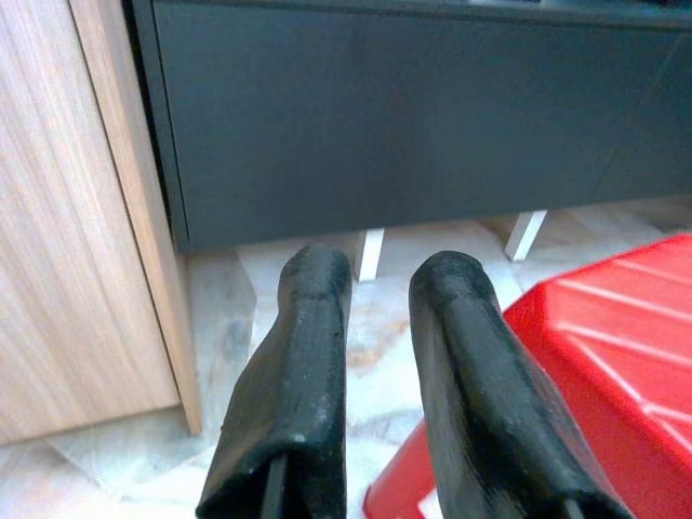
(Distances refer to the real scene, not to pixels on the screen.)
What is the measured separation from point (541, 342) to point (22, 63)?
15.52 inches

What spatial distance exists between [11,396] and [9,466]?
19.7 cm

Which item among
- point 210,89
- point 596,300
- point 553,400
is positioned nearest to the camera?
point 553,400

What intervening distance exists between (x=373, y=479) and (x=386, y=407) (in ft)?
0.40

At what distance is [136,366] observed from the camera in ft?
1.68

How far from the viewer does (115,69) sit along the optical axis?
0.32 meters

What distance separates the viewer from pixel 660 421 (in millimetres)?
250

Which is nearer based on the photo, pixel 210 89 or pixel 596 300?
pixel 596 300

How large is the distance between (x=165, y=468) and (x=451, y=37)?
2.300ft

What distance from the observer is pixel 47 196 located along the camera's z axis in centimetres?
34.8

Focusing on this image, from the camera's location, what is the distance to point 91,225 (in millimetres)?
376

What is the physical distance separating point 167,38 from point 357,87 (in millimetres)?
226

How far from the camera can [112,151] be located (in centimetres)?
34.2

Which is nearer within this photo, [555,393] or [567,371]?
[555,393]

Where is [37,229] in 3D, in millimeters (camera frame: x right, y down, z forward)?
(-263, -24, 363)

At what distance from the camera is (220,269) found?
0.91m

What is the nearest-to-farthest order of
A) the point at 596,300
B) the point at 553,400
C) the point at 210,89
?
the point at 553,400
the point at 596,300
the point at 210,89

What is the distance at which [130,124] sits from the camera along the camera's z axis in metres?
0.36

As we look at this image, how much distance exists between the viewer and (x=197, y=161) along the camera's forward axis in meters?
0.55

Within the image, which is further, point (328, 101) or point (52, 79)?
point (328, 101)

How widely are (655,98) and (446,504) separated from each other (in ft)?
2.96

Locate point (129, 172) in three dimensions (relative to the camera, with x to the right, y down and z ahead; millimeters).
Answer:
(-182, -70, 356)

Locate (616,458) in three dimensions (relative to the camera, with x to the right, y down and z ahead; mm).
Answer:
(159, 121, 262)
